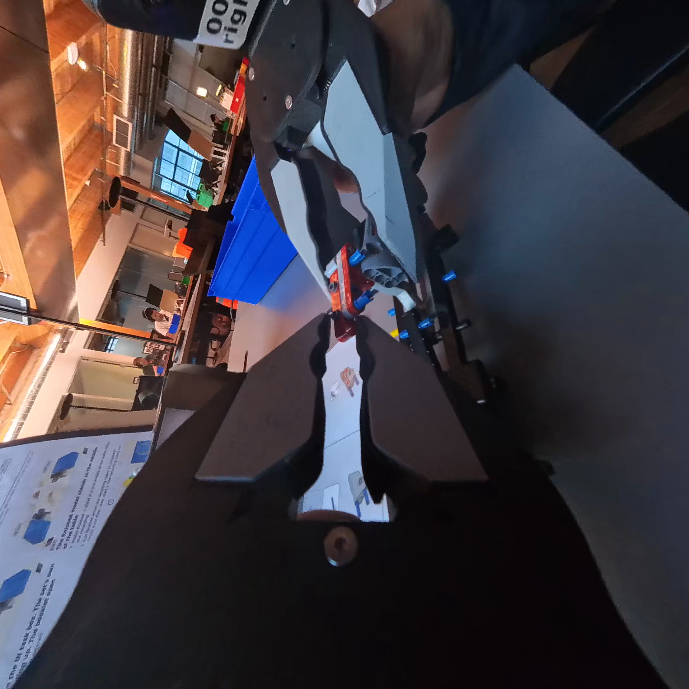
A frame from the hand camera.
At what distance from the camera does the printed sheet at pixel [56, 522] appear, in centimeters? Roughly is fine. Roughly 36 cm from the viewpoint.
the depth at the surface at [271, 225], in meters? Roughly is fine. 0.43 m or so.
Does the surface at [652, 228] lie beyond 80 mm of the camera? yes
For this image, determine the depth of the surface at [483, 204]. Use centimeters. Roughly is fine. Somewhere near 19 cm.
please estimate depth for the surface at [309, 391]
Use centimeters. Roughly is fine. I'd say 9 cm.
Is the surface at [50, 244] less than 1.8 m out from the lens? no
